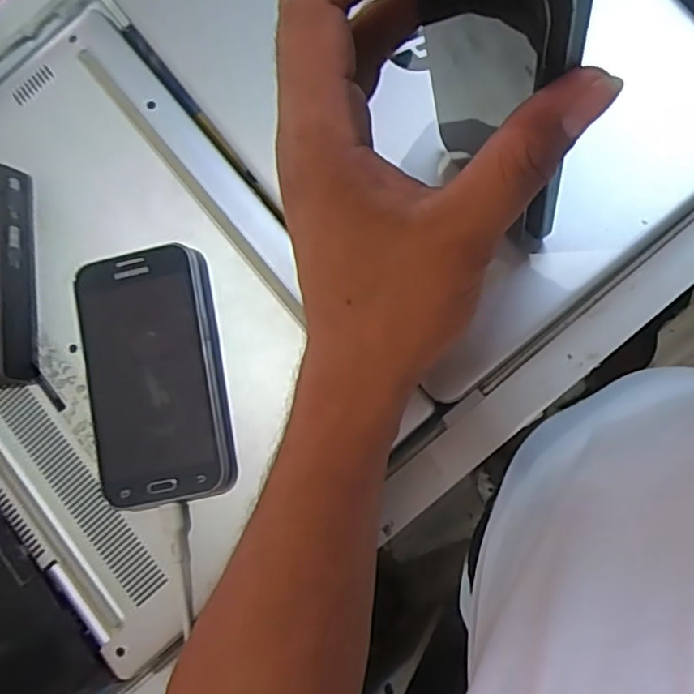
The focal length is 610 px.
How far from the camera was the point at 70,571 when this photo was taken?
34.7 centimetres

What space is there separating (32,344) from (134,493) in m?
0.100

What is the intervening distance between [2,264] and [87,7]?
6.62 inches

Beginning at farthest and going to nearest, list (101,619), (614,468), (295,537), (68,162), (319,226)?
(68,162), (101,619), (614,468), (295,537), (319,226)

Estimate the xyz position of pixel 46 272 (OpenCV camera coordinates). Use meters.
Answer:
(-0.154, -0.040, 0.372)

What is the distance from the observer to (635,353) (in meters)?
0.910

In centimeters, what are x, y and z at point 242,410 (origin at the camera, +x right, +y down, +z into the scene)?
(-4.9, 3.4, 33.7)

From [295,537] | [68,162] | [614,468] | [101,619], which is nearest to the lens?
[295,537]

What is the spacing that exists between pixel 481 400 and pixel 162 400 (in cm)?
16.4

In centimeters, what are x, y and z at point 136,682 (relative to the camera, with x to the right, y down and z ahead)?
(-10.4, 17.8, 34.9)

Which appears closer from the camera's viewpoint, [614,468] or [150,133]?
[614,468]

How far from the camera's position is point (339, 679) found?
270mm

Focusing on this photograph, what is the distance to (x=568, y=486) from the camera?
0.285 m

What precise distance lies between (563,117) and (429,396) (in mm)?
167

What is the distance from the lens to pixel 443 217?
18.5cm

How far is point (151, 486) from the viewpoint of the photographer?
33.2cm

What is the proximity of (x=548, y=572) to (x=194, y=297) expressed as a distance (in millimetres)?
217

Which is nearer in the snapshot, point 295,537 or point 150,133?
point 295,537

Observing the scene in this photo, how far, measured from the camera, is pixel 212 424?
1.069 ft

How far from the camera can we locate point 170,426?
0.332 meters

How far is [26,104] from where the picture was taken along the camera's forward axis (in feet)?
1.270

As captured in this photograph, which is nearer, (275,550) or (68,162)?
(275,550)

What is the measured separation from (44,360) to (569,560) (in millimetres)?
288
